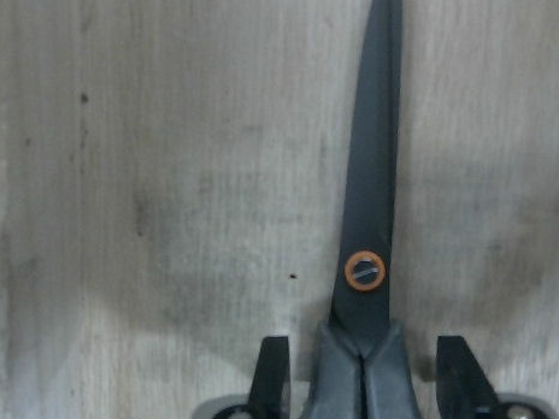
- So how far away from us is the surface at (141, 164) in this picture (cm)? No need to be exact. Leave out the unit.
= 15
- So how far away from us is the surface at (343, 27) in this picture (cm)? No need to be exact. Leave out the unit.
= 15
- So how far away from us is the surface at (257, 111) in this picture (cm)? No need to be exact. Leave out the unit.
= 15
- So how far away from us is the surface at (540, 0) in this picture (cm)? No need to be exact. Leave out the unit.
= 14
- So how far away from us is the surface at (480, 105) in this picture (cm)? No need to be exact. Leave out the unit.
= 15
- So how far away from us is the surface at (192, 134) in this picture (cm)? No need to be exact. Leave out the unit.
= 15
